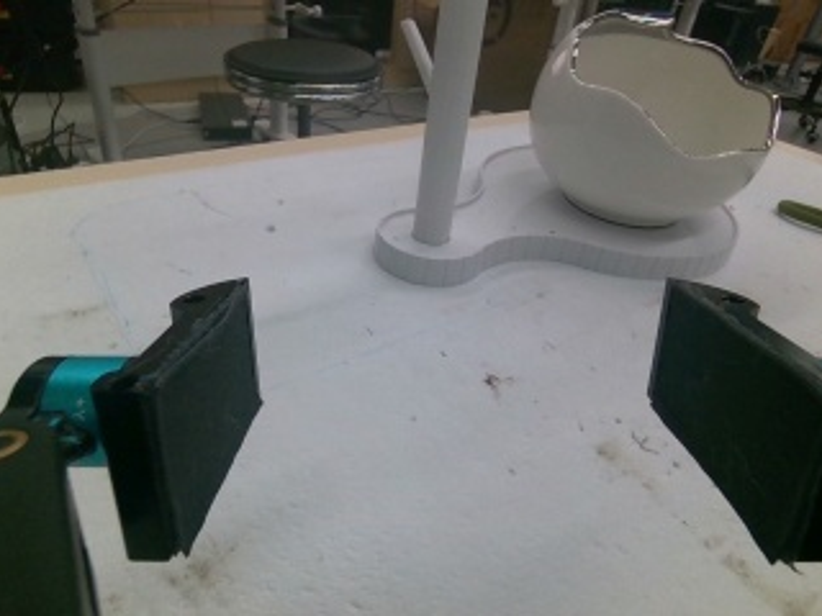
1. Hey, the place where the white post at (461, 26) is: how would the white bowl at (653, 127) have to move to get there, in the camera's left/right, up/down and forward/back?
Left by 0.099 metres, up by 0.030 metres, back by 0.039 metres
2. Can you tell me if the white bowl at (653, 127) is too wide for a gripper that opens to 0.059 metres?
Yes
